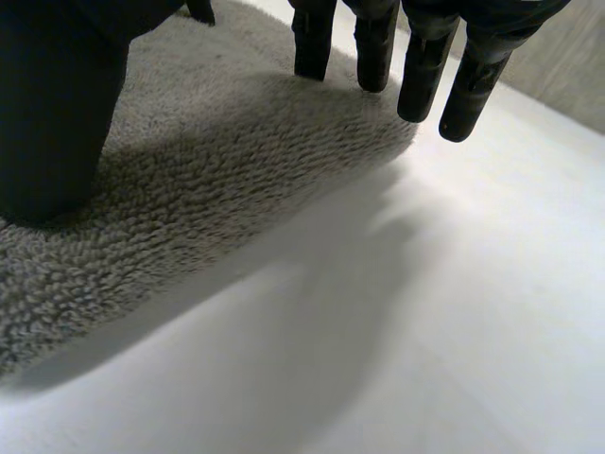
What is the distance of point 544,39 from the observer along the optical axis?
0.527m

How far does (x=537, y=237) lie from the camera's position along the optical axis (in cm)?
22.6

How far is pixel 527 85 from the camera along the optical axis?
0.558 m

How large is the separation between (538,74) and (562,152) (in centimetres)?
23.5

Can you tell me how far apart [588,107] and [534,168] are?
0.303 meters

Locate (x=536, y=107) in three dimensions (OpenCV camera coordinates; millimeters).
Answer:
(329, -162, 512)

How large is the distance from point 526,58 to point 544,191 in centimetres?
37.7

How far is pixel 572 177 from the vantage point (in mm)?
328

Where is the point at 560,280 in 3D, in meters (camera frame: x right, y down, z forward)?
(0.141, 0.030, 0.199)

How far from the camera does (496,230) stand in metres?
0.219

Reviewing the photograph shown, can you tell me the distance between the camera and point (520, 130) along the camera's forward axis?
392mm

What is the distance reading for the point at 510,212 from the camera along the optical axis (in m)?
0.241

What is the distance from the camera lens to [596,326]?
0.178m

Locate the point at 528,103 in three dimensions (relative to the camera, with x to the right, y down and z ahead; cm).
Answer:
(32.3, -16.9, 51.9)

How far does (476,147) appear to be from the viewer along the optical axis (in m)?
0.312
